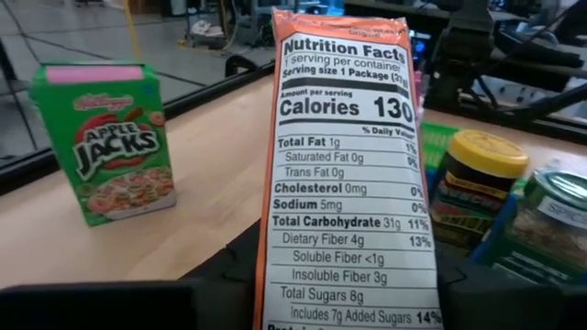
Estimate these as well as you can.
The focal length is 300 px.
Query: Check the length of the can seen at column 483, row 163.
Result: roughly 8.6 cm
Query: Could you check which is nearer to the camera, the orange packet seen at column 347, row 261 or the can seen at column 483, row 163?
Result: the orange packet
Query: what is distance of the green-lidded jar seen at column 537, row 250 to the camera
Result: roughly 16.7 cm
